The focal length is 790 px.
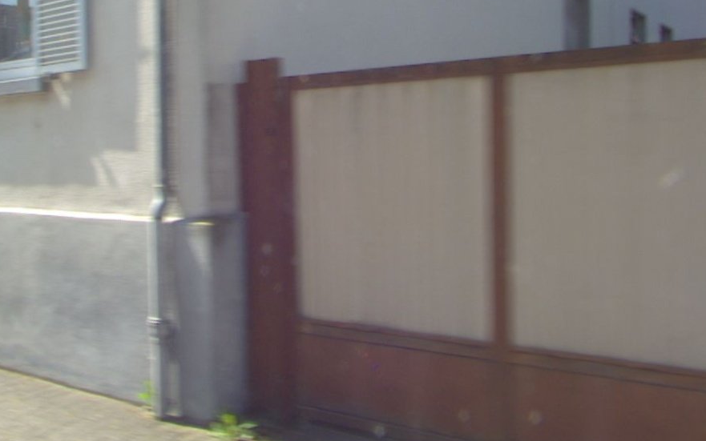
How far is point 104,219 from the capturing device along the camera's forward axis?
15.2ft

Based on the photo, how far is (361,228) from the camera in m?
4.10

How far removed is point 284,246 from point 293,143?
1.78ft

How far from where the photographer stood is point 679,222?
3393 millimetres

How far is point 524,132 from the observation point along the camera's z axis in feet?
12.0

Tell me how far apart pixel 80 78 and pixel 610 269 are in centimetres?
319

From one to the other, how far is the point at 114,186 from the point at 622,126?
2.81m

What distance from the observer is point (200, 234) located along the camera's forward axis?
4.16 meters

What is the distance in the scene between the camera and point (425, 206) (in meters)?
3.92

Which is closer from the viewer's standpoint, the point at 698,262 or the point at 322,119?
the point at 698,262

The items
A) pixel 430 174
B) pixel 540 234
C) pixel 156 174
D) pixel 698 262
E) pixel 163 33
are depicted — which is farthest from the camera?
pixel 156 174

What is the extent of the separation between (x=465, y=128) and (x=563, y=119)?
0.44m

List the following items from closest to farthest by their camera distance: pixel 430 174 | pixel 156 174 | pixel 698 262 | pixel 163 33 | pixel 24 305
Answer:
pixel 698 262 → pixel 430 174 → pixel 163 33 → pixel 156 174 → pixel 24 305

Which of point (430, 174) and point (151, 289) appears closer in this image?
point (430, 174)

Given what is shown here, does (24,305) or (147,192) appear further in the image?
(24,305)

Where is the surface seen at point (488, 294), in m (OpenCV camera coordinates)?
(0.61, 0.33, 3.79)

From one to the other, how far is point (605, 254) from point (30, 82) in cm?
388

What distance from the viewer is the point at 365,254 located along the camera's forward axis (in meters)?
4.09

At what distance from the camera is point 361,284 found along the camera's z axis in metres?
4.13

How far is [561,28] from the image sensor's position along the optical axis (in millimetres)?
8824

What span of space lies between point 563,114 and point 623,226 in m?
0.52

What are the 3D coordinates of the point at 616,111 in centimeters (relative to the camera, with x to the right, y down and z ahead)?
(109, -44, 347)

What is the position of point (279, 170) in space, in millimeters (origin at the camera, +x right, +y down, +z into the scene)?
(-402, -257, 4230)
